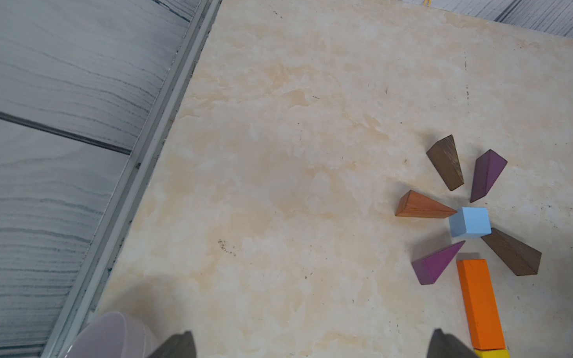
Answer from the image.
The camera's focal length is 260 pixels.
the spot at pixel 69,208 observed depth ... 13 in
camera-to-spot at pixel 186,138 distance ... 14 in
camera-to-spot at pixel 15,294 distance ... 11 in
